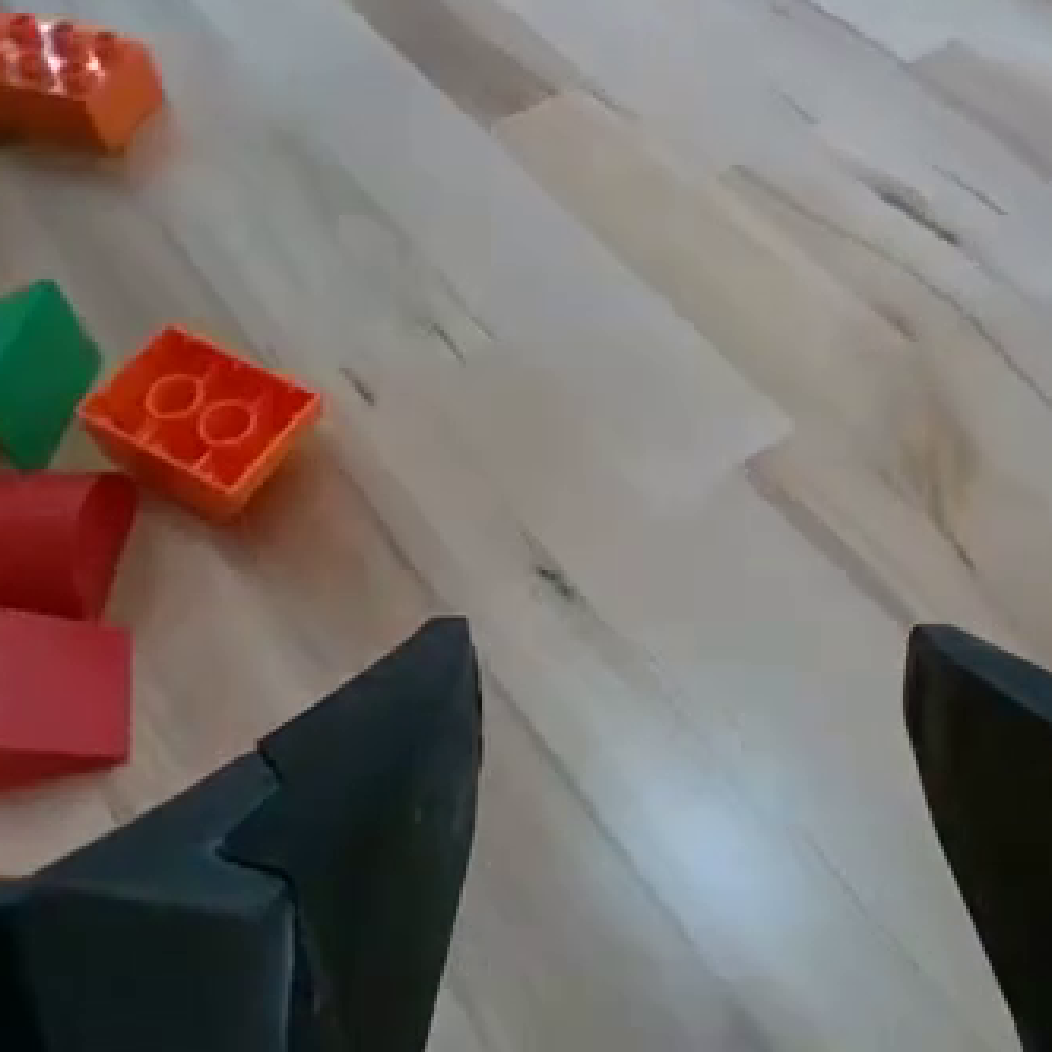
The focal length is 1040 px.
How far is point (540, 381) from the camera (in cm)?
26.7
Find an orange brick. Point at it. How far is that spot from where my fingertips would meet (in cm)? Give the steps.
Where the fingertips would meet: at (711, 665), depth ~ 10.9 cm
Orange brick: at (39, 80), depth ~ 31.2 cm
Ahead = object depth - fingertip depth = 31.2 - 10.9 = 20.3 cm
Right of the fingertips ~ -18.4 cm
Down from the fingertips ~ -14.3 cm
Distance = sqrt(ahead**2 + right**2 + down**2) = sqrt(20.3**2 + (-18.4)**2 + (-14.3)**2) = 30.9 cm
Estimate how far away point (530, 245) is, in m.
0.295
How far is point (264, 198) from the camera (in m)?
0.310
